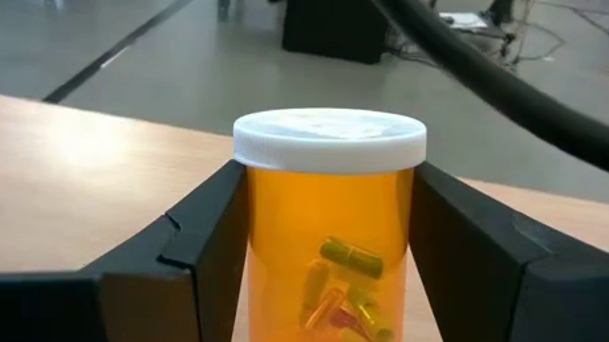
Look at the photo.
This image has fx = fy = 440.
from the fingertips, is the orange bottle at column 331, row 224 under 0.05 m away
yes
